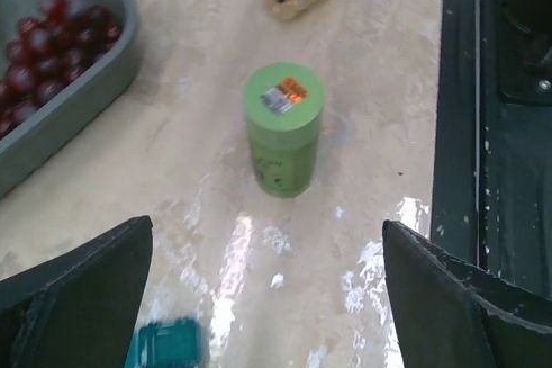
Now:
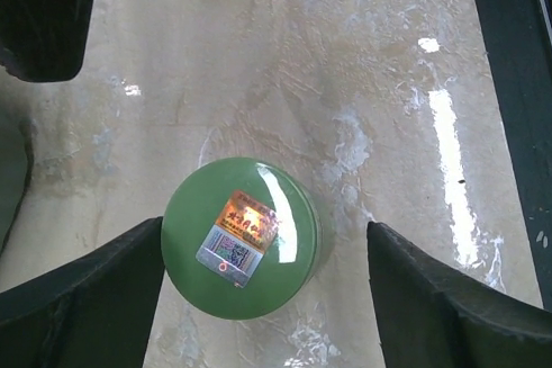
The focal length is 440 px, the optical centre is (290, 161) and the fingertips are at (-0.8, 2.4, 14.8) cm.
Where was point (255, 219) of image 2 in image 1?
[294, 90]
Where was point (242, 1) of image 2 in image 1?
[302, 38]
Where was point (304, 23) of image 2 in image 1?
[335, 61]
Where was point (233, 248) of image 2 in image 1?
[279, 98]
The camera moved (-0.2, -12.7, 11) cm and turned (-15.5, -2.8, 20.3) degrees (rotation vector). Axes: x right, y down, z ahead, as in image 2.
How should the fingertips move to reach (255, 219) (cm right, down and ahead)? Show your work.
Match in image 1: (294, 90)
Lens distortion: small
With the camera's turn undone = (294, 90) rotated by (15.5, 2.8, -20.3) degrees = (267, -39)
Disparity in y = -39 - 219 = -258 px
Pixels from centre = -39 - 161 = -200 px
Depth = (focal length * move down - pixels from centre * move ahead) / disparity = (440 * (-12.7) - (-200) * 11) / (-258) = (-5588 - (-2200)) / (-258) = -3388 / (-258) = 13.1 cm
Right of the camera = (x - centre x) * depth / focal length = (255 - 290) * 13.1 / 440 = -1.0 cm
Down from the camera = (y - centre y) * depth / focal length = (219 - 161) * 13.1 / 440 = 1.7 cm
From the fingertips = (right, down, depth) - fingertips = (-1.0, 1.7, 13.1) - (-0.8, 2.4, 14.8) = (-0.2, -0.7, -1.7) cm
Would the fingertips close on that exact spot? maybe
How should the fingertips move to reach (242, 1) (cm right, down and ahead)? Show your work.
Match in image 1: (302, 38)
Lens distortion: small
With the camera's turn undone = (302, 38) rotated by (15.5, 2.8, -20.3) degrees = (254, -102)
Disparity in y = -102 - 1 = -103 px
Pixels from centre = -102 - 161 = -263 px
Depth = (focal length * move down - pixels from centre * move ahead) / disparity = (440 * (-12.7) - (-263) * 11) / (-103) = (-5588 - (-2893)) / (-103) = -2695 / (-103) = 26.2 cm
Right of the camera = (x - centre x) * depth / focal length = (242 - 290) * 26.2 / 440 = -2.9 cm
Down from the camera = (y - centre y) * depth / focal length = (1 - 161) * 26.2 / 440 = -9.5 cm
From the fingertips = (right, down, depth) - fingertips = (-2.9, -9.5, 26.2) - (-0.8, 2.4, 14.8) = (-2.1, -11.9, 11.4) cm
Would the fingertips close on that exact spot? no
